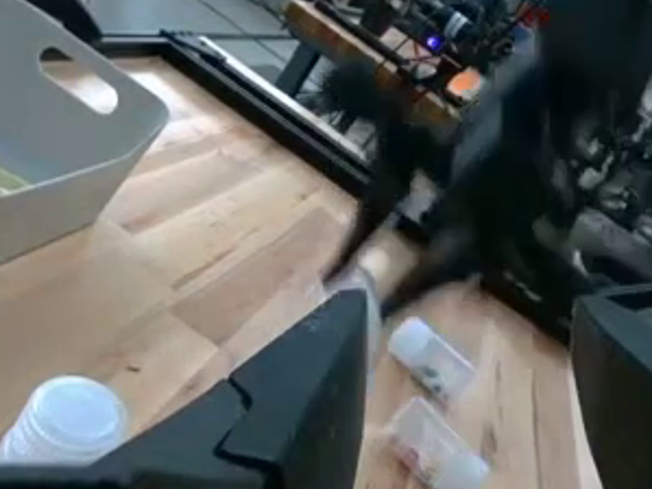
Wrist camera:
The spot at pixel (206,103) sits 76 cm from the camera.
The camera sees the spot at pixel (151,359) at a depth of 38 cm.
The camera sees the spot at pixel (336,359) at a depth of 8 cm.
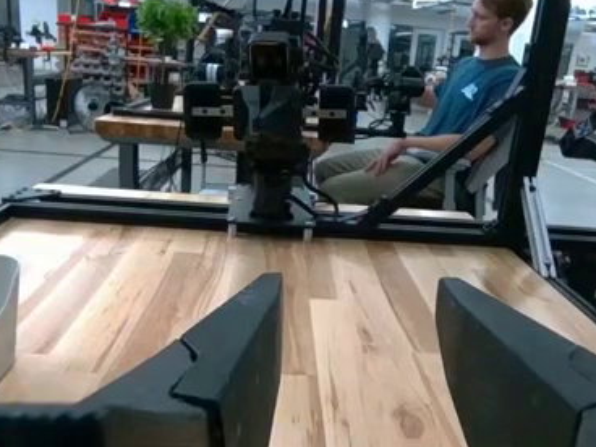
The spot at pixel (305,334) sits 51 cm from the camera.
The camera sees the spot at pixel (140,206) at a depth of 80 cm.
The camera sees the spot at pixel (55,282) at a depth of 57 cm.
